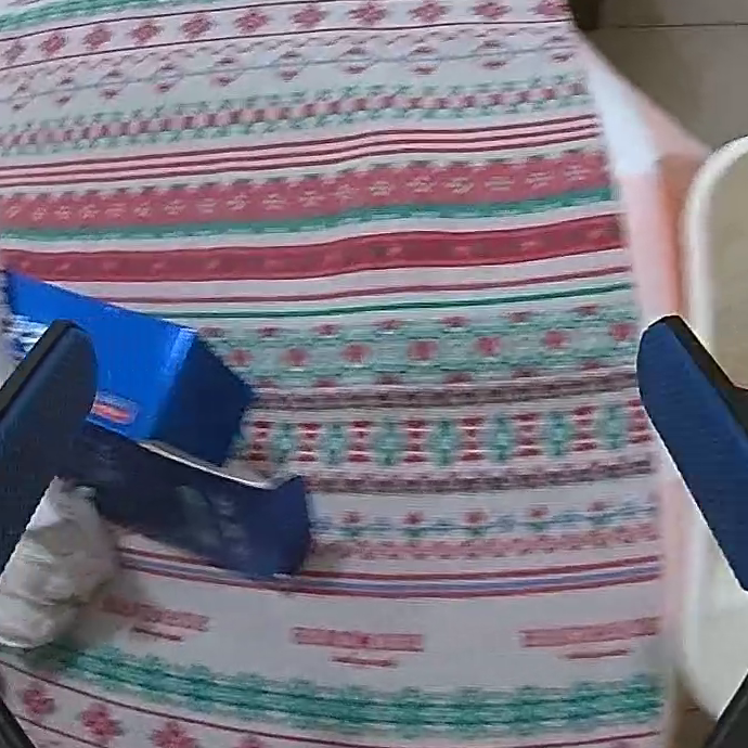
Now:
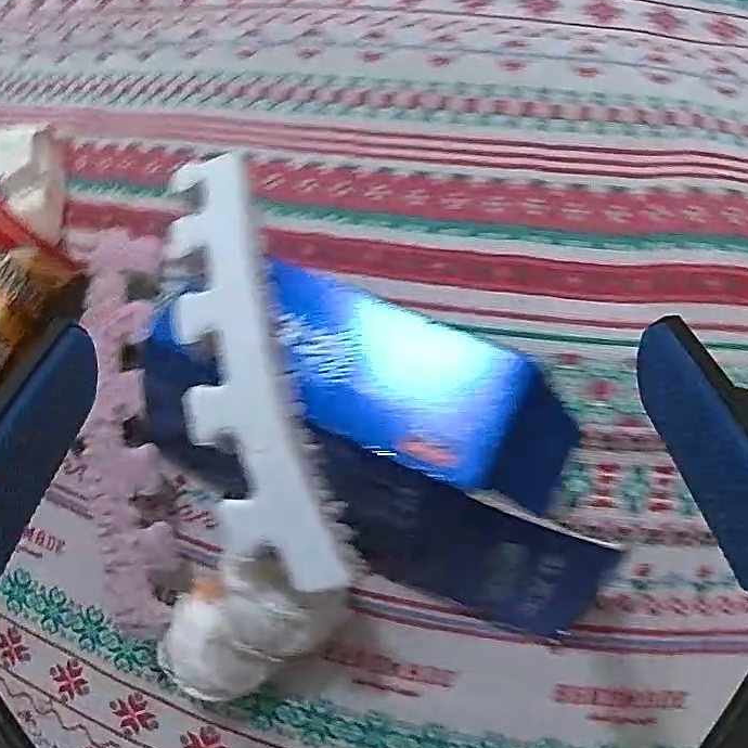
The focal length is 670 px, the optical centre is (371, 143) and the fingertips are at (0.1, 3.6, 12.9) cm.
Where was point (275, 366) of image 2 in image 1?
[2, 356]
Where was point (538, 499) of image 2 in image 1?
[220, 454]
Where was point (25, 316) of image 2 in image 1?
out of view
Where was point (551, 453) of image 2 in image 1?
[230, 413]
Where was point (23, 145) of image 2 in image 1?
out of view
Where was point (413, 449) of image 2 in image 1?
[99, 411]
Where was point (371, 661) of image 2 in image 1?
[141, 611]
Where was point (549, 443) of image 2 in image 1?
[228, 405]
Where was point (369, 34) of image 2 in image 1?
[109, 73]
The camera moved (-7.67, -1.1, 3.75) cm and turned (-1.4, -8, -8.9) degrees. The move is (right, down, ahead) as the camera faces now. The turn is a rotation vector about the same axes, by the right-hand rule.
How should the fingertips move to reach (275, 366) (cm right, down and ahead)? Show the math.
Same point in image 1: (2, 356)
Lens distortion: too large to triangulate
Depth ≈ 16.2 cm
Right of the camera ≈ -2.4 cm
Down from the camera ≈ 5.7 cm
From the fingertips = (right, down, depth) - fingertips = (-2.4, 5.7, 16.2) - (0.1, 3.6, 12.9) = (-2.5, 2.1, 3.3) cm
If I closed now, would that point be between the fingertips? no
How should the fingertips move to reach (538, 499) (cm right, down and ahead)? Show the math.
Same point in image 1: (220, 454)
Lens distortion: too large to triangulate
Depth ≈ 15.2 cm
Right of the camera ≈ 4.3 cm
Down from the camera ≈ 9.2 cm
From the fingertips = (right, down, depth) - fingertips = (4.3, 9.2, 15.2) - (0.1, 3.6, 12.9) = (4.2, 5.6, 2.3) cm
If I closed now, would that point be between the fingertips? no
